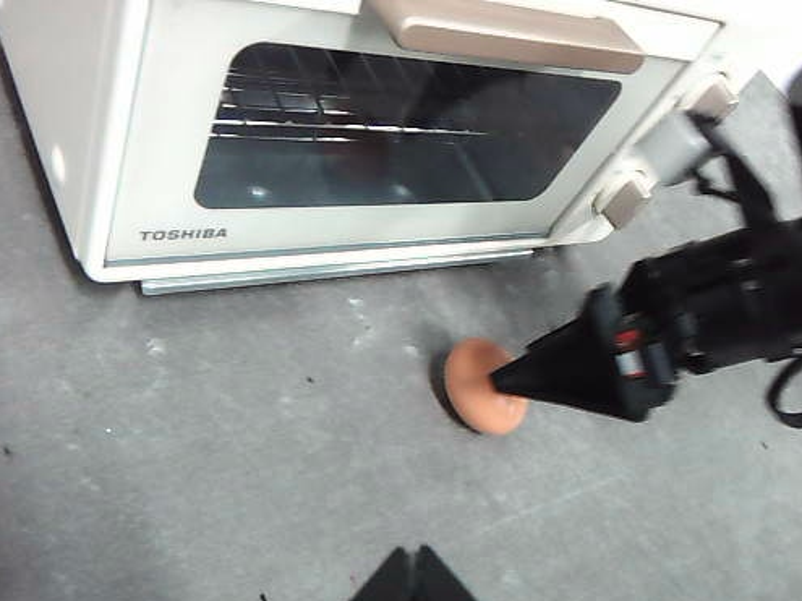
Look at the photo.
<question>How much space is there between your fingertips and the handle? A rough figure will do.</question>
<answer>I estimate 9 inches.</answer>
